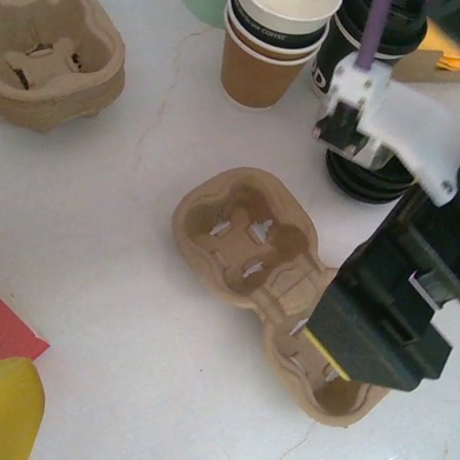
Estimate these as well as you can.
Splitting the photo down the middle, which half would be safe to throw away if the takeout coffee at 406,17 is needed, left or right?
Left.

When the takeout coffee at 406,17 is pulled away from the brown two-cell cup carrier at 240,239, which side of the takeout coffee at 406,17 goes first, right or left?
Right.

